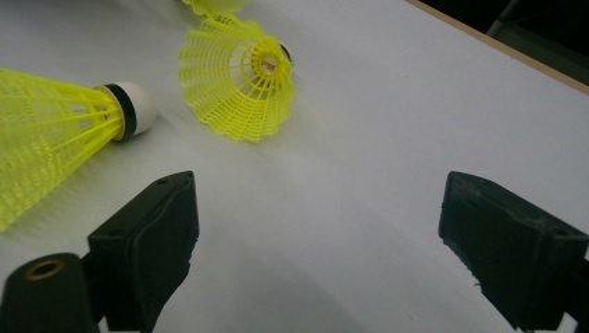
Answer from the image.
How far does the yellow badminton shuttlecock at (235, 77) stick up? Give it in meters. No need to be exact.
0.05 m
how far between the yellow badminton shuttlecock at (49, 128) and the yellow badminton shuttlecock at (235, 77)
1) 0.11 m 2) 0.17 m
1) 0.11 m
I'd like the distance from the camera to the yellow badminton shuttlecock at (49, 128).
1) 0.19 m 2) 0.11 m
2) 0.11 m
